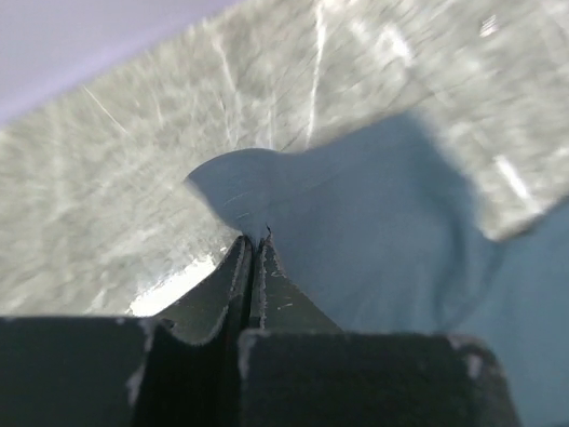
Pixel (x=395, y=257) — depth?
25.7cm

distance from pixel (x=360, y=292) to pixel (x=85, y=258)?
16.5cm

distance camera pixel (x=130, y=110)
25.5cm

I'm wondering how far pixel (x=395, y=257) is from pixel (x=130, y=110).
18.5cm

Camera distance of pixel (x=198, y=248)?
25.4cm

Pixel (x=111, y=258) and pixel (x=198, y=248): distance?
5.2cm

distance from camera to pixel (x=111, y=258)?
25.0cm

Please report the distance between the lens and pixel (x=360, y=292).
25.5cm

